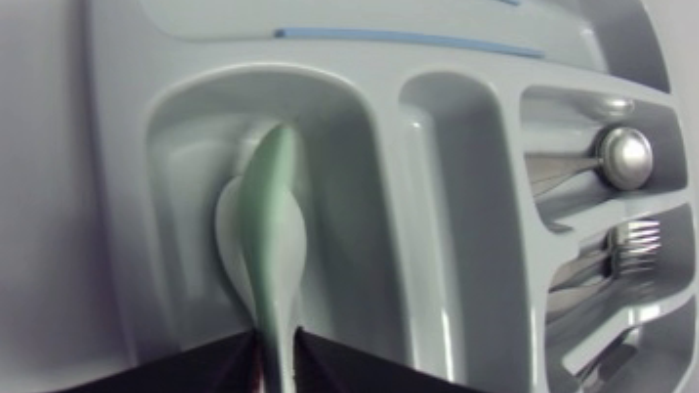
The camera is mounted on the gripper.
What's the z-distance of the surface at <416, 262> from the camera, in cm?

11.7 cm

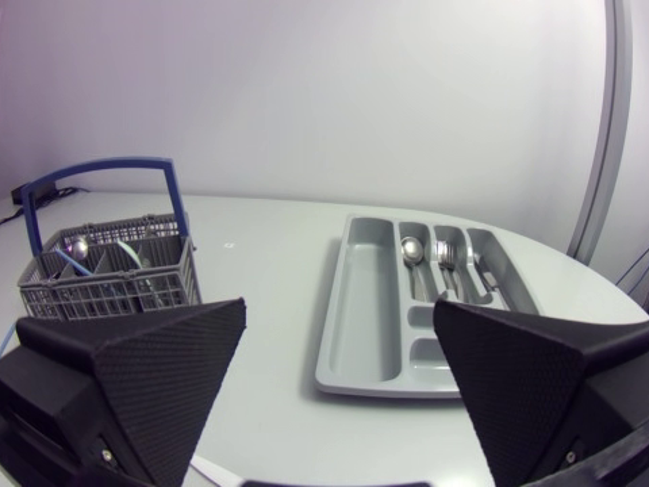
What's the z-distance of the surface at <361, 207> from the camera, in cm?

76.6 cm

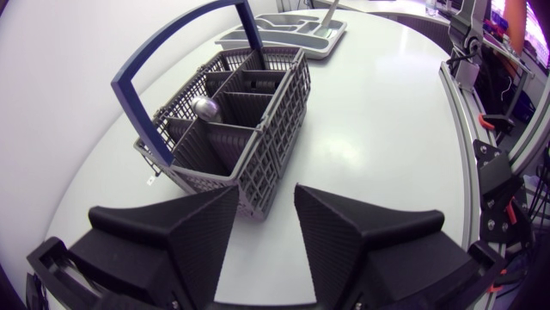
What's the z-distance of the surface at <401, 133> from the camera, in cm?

26.3 cm

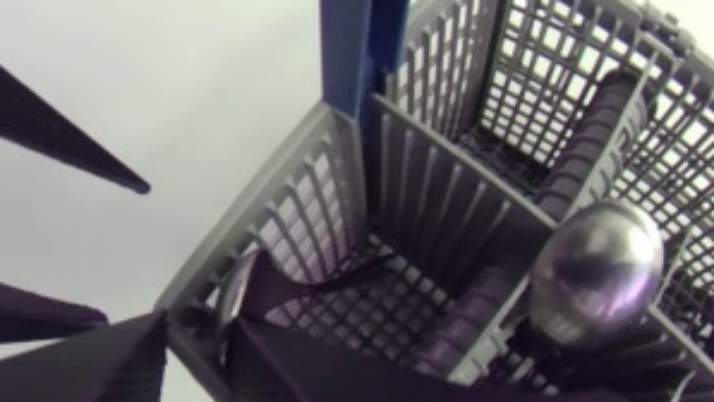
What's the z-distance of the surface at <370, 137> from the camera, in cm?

14.8 cm

